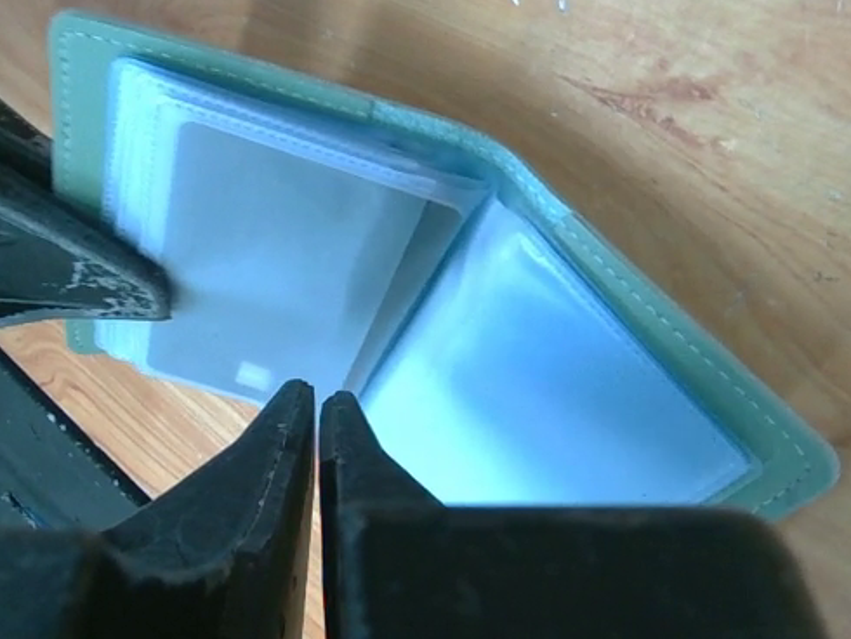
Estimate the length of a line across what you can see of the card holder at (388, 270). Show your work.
Physical size ≈ 15.2 cm
Edges: (56, 149), (836, 472)
Size in the image = √((836 - 56)² + (472 - 149)²) = 844 px
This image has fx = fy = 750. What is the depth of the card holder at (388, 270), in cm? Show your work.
Distance = focal length × physical size / size in the image = 750 × 15.2 / 844 = 13.5 cm
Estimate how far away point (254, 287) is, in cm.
16.0
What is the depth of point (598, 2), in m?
0.140
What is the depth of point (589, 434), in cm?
13.1
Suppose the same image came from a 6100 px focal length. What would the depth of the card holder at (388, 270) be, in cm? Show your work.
Distance = focal length × physical size / size in the image = 6100 × 15.2 / 844 = 109.9 cm
